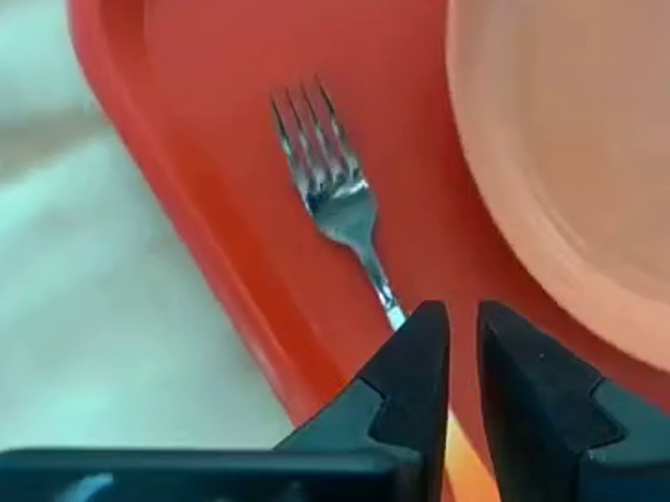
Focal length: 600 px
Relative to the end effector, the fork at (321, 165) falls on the left.
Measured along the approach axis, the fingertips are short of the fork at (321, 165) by 133 millimeters.
